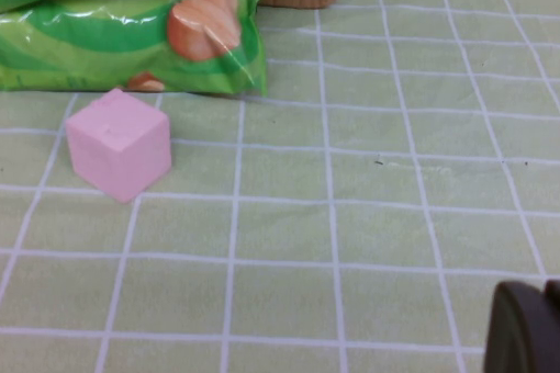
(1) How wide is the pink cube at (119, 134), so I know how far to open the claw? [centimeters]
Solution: 5.3cm.
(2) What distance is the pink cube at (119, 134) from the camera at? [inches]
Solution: 12.2in.
